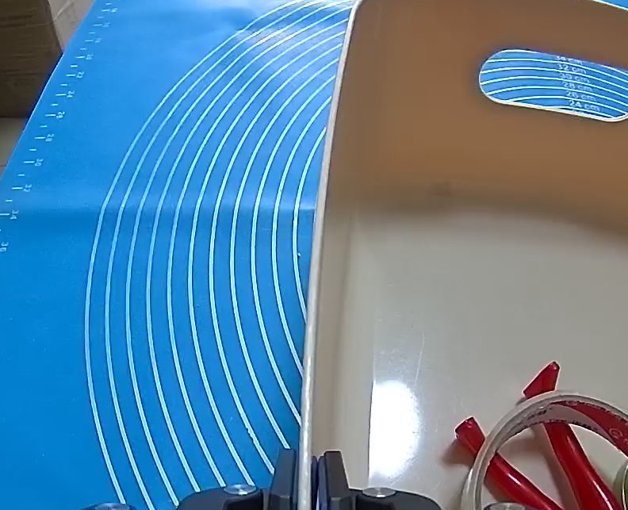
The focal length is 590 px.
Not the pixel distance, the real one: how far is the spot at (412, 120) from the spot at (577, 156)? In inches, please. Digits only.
3.3
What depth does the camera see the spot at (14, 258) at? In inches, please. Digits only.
10.8
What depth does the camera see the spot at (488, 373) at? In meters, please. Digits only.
0.241
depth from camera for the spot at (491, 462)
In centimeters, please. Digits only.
20.8
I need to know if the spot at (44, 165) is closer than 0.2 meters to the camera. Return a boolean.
false
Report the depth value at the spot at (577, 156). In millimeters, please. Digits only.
267
